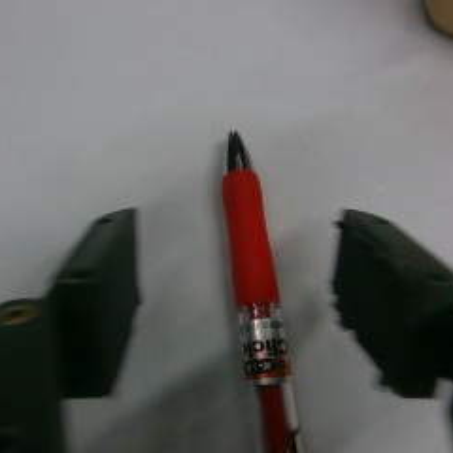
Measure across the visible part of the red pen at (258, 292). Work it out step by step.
Real span ~ 1.1 cm
Opposite edges: (235, 295), (278, 290)
Span in the image = sqrt((278 - 235)**2 + (295 - 290)**2) = 43 px
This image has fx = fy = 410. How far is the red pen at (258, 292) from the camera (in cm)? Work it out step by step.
Depth = focal length * real span / span in the image = 410 * 1.1 / 43 = 10.5 cm
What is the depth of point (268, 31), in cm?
15.4
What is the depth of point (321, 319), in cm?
11.3
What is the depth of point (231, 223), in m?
0.12
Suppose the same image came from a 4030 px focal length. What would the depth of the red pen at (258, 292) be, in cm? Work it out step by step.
Depth = focal length * real span / span in the image = 4030 * 1.1 / 43 = 103.1 cm
